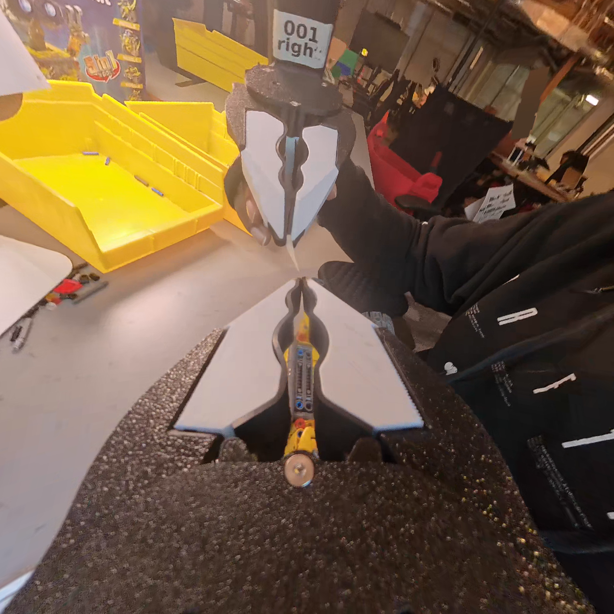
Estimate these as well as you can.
Between the spot at pixel (399,610) and the spot at pixel (93,117), which is at greater depth?
Answer: spot at pixel (93,117)
Tell me if the spot at pixel (486,215) is farther away than the spot at pixel (525,274).
Answer: Yes.
How far away from the viewer does the spot at pixel (390,29) sit, in millimeters? Digits only.
Answer: 4182
Measure the straight-line distance from the spot at pixel (390,29) to the spot at pixel (409,234). (Unit: millimeters) Digits only.
Answer: 5924
what depth is the spot at pixel (409,234) at
(Unit: millimeters) Digits only.
Answer: 397
the depth at the spot at pixel (267,103), in millimeters? Digits only.
Answer: 177
